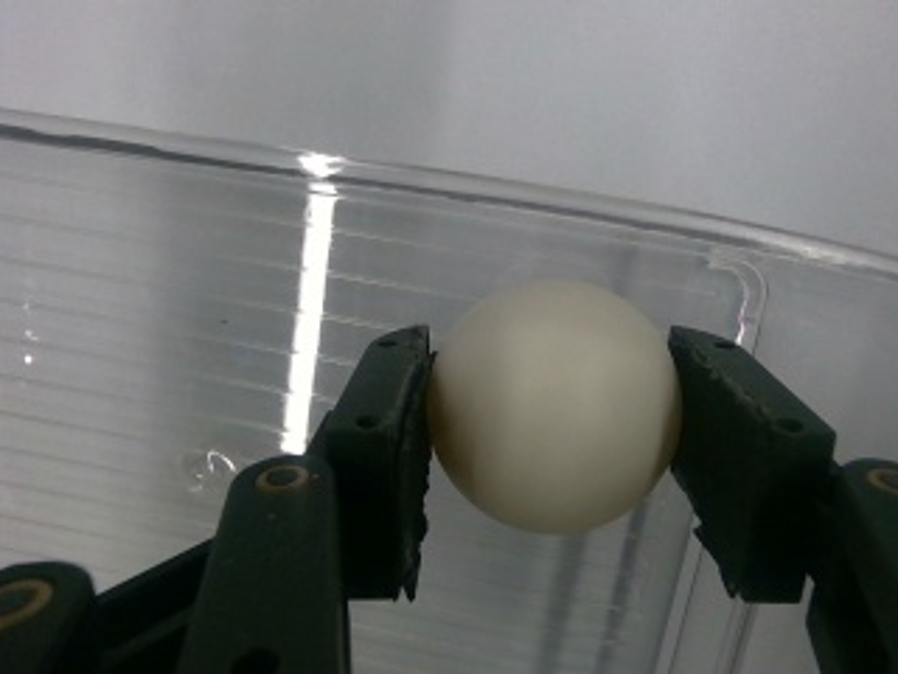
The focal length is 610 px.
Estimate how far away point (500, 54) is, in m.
0.138
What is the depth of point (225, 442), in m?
0.165
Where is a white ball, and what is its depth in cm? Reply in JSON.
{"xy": [551, 374], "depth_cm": 7.6}
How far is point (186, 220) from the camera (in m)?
0.152
